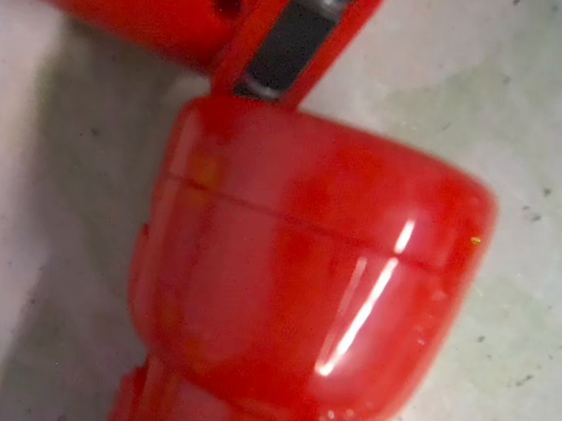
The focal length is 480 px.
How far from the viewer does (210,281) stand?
6.3cm

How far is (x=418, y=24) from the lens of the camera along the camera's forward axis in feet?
0.344

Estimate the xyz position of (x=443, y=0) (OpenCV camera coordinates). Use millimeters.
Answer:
(27, -35, 106)

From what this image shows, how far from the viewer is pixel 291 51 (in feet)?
0.230

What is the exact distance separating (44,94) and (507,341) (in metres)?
0.111

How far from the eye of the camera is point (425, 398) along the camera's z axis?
0.382 feet

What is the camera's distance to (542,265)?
0.407 ft

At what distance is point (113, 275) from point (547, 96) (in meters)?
0.094

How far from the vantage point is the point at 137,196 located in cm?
8.5

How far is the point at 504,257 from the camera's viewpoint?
0.392ft

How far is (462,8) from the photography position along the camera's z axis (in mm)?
108

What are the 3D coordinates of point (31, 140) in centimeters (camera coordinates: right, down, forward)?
(-4.2, -1.1, 7.7)

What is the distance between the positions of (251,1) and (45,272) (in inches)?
2.06

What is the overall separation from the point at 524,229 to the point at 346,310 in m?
0.072

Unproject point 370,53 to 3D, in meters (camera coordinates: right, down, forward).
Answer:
(0.014, -0.026, 0.101)

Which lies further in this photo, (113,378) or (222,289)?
(113,378)

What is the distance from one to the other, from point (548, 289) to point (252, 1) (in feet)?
0.315

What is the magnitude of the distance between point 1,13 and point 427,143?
0.081 meters

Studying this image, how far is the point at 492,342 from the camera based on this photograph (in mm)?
122
